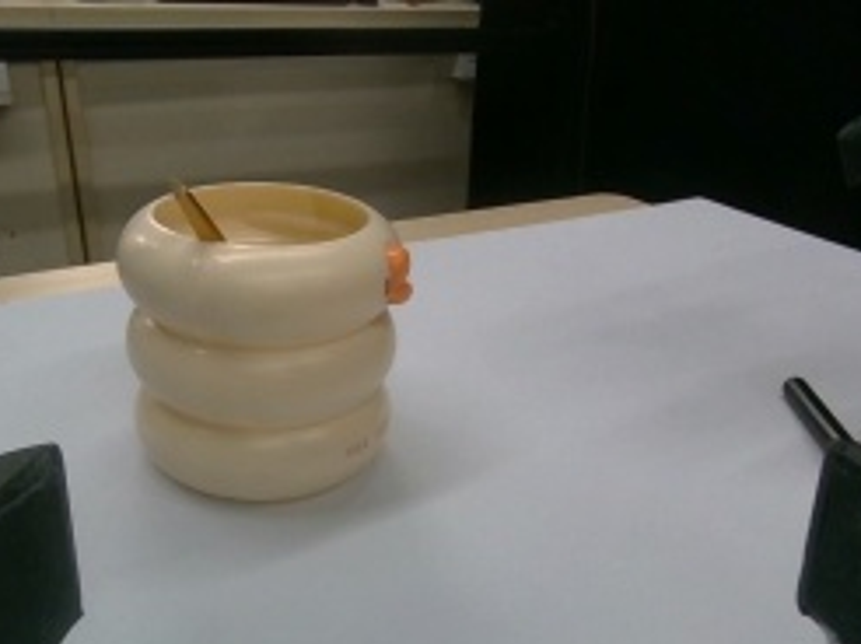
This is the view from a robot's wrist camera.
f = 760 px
how wide is the cup @ (260, 344), more than 4 centimeters? Reply YES or NO. YES
